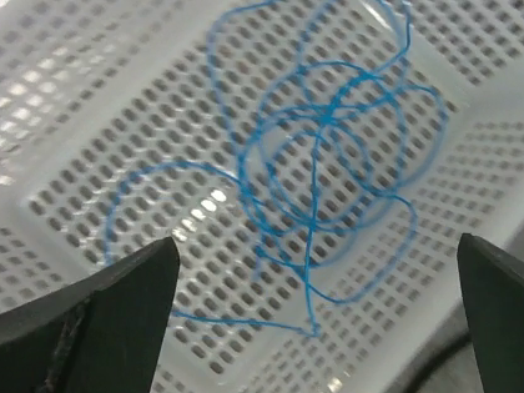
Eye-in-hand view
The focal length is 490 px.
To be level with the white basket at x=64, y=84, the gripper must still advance 15 cm.
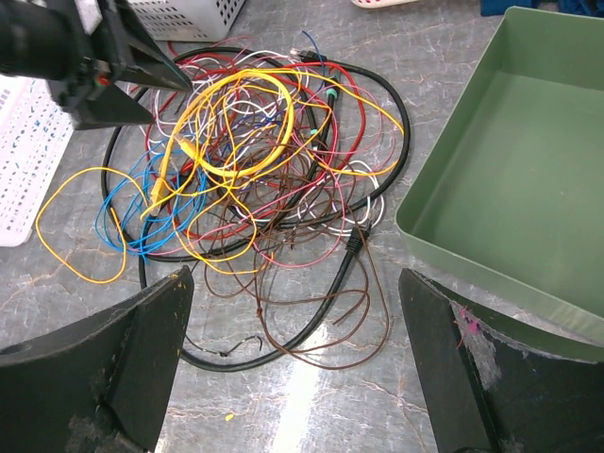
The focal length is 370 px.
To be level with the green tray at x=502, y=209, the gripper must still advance 12 cm.
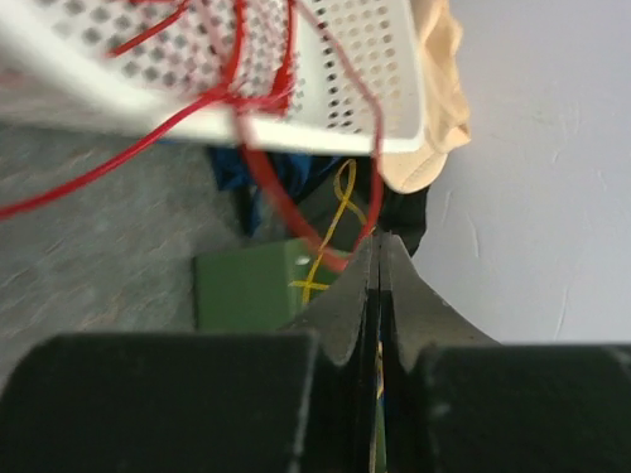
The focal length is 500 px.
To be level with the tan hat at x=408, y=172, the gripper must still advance 25 cm.
